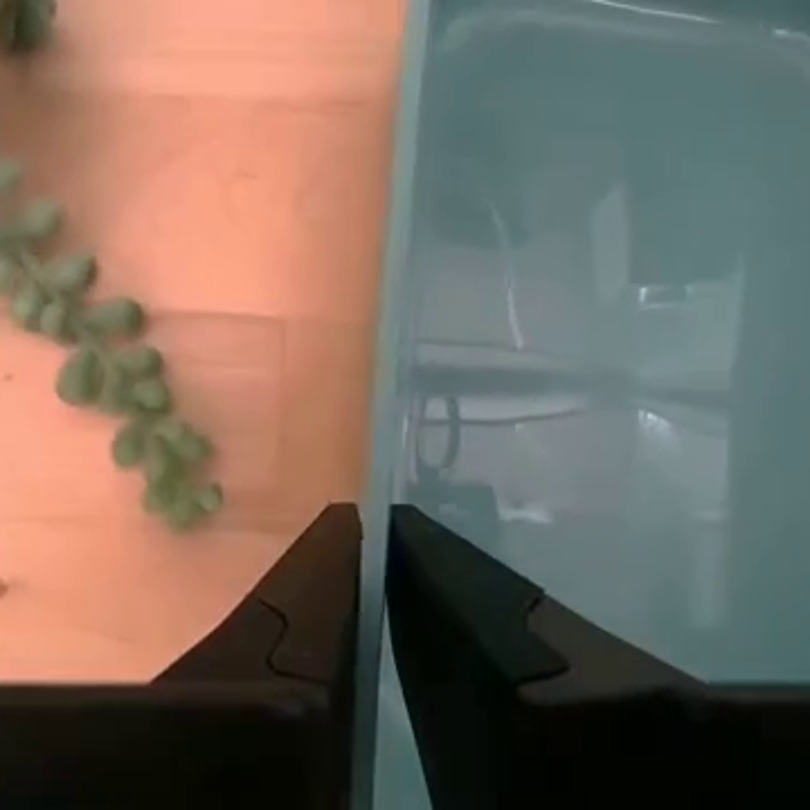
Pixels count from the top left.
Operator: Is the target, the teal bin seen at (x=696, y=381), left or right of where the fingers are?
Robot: right
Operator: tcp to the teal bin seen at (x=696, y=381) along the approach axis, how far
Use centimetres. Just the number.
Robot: 6.2
